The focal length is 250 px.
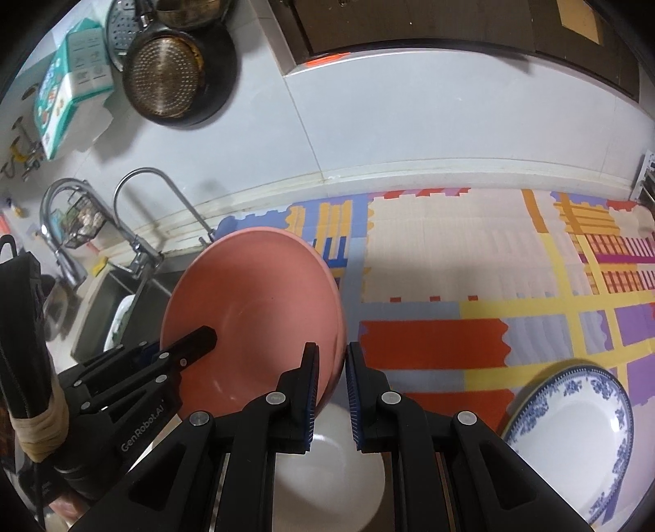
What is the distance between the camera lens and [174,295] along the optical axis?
0.484 feet

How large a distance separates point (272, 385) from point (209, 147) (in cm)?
42.1

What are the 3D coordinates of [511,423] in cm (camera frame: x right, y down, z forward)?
(16.8, 13.3, 16.2)

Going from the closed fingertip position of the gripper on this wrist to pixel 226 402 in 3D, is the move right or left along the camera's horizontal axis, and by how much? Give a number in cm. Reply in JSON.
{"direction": "left", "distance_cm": 7.0}

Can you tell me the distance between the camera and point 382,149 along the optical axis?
0.356m

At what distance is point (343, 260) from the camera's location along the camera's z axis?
0.360 metres

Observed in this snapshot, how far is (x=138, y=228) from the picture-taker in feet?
1.931

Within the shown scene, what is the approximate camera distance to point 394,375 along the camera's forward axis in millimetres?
252

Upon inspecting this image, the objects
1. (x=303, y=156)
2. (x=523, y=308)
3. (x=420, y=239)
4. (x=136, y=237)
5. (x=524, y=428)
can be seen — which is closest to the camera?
(x=524, y=428)

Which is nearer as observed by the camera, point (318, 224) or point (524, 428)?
point (524, 428)

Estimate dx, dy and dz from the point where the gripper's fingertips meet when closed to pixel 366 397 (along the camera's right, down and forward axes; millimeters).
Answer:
(10, 2, -53)

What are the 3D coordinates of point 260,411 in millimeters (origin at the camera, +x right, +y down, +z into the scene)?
(-22, 40, 69)

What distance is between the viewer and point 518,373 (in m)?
0.206

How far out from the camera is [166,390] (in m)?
0.095

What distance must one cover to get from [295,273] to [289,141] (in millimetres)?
308

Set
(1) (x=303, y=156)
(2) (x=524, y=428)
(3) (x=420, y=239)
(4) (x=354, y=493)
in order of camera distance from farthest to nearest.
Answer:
(1) (x=303, y=156)
(3) (x=420, y=239)
(4) (x=354, y=493)
(2) (x=524, y=428)

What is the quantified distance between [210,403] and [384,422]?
117mm

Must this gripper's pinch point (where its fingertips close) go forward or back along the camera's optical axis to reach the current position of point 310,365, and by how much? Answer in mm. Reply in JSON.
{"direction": "back", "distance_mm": 29}

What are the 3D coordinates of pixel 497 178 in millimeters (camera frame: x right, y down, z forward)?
(277, -173, 330)

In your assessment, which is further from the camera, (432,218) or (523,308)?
(432,218)

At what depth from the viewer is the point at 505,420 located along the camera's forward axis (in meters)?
0.185

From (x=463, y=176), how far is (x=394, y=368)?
0.318 m

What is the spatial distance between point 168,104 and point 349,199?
350mm

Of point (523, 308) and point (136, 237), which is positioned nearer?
point (523, 308)

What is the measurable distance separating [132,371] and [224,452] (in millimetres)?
118

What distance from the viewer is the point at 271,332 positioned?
0.164 meters

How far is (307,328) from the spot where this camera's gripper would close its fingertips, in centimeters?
3.0
